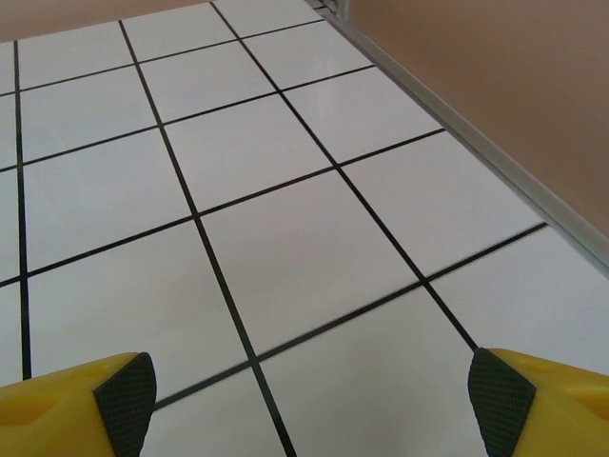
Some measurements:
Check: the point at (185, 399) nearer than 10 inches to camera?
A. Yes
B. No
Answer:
A
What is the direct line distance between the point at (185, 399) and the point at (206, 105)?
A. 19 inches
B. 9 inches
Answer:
B
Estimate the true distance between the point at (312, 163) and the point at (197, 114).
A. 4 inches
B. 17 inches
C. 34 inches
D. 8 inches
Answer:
A
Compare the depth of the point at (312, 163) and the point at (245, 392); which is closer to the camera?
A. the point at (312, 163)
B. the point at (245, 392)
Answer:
B
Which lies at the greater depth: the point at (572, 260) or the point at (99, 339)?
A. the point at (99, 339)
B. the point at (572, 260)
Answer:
B
